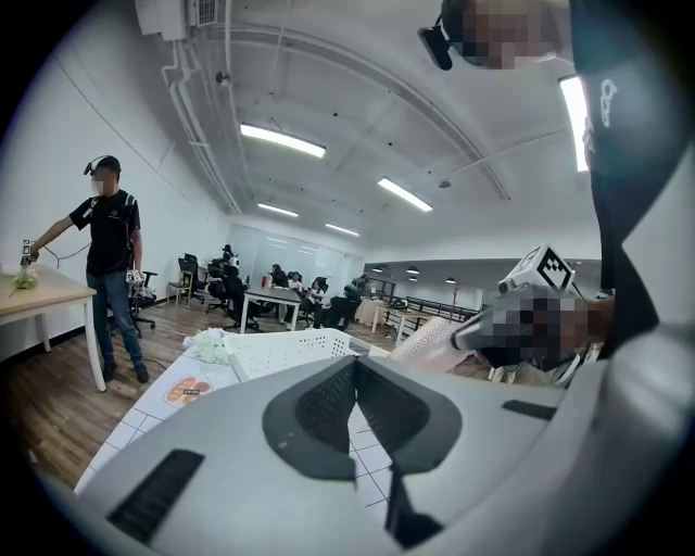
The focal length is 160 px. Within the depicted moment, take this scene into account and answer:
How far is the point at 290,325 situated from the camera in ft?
10.523

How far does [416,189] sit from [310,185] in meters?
2.914

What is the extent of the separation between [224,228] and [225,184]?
89.65 inches

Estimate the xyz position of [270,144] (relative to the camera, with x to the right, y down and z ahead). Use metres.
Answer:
(-1.679, -2.812, 2.722)

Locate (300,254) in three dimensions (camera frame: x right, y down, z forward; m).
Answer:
(-1.755, -0.796, 5.611)

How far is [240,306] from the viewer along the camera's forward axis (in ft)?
6.856

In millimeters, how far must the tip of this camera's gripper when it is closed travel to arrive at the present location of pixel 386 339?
3945

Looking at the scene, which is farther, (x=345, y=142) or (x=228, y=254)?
(x=228, y=254)

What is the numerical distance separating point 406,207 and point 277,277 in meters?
4.122

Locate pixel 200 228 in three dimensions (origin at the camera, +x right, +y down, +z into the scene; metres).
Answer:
(-3.721, -1.211, 3.153)

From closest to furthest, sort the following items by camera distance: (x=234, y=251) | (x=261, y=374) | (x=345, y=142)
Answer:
(x=261, y=374)
(x=345, y=142)
(x=234, y=251)

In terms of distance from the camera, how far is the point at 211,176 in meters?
2.473

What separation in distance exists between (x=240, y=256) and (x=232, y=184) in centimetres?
237.0

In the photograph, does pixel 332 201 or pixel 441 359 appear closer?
pixel 441 359

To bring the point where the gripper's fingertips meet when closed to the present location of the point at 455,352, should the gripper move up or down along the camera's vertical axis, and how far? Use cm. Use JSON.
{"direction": "down", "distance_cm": 4.8}

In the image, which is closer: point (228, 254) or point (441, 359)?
point (441, 359)

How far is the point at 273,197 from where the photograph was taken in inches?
202.98

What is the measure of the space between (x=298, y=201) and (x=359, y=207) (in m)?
2.184

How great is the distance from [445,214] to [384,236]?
243.3 centimetres

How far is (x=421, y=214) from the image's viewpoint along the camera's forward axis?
4.489m

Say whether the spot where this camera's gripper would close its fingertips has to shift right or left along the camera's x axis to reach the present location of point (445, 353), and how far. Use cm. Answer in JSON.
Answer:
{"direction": "right", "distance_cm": 12.1}

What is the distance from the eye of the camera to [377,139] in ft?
7.745

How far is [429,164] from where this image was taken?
2.626m

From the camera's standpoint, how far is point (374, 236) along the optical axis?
6.292m

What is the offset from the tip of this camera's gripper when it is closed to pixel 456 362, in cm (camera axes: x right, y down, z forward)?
(13.9, 6.5, 7.9)

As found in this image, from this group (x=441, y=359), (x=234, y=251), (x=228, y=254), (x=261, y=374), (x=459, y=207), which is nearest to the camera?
(x=441, y=359)

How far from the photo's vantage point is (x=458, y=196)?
317.7cm
